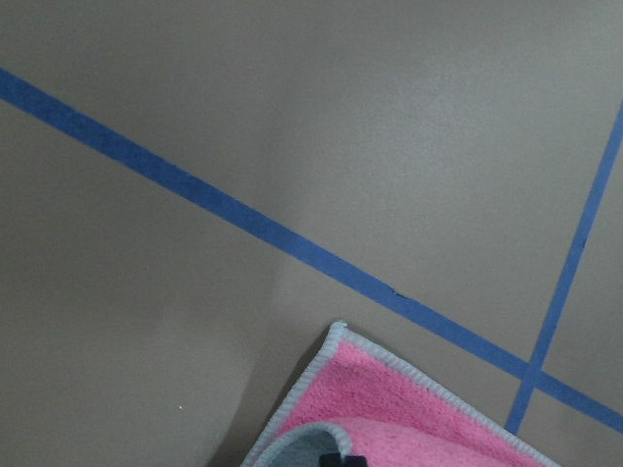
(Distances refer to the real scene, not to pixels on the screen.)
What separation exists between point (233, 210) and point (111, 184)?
0.164 feet

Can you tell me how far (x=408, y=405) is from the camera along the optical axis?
22.3 cm

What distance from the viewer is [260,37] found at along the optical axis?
0.205m

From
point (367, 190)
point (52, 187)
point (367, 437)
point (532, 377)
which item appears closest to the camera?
point (52, 187)

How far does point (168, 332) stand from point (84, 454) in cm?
5.6

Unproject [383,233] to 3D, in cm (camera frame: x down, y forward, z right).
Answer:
(0.0, 22.3, 3.5)

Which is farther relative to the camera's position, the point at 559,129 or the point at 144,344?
the point at 559,129

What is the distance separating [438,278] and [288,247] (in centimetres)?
8.1

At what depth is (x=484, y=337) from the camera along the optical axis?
9.50 inches

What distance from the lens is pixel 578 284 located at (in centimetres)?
26.4

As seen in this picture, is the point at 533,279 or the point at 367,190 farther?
the point at 533,279

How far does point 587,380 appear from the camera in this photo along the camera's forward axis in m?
0.265

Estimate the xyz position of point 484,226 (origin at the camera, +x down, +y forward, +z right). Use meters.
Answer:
(-0.004, 0.243, 0.092)

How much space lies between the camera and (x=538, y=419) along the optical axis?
0.252m

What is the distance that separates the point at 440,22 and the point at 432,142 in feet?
0.208

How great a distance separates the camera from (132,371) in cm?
18.4

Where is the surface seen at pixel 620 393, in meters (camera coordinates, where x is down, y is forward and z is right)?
(0.097, 0.274, 0.187)

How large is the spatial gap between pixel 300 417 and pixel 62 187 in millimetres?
139

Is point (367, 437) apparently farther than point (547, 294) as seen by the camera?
No

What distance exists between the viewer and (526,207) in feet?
0.828

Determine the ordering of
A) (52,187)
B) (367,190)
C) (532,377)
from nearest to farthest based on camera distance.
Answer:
(52,187) → (367,190) → (532,377)

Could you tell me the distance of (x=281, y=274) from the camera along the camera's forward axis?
206 millimetres

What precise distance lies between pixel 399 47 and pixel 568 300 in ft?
0.560
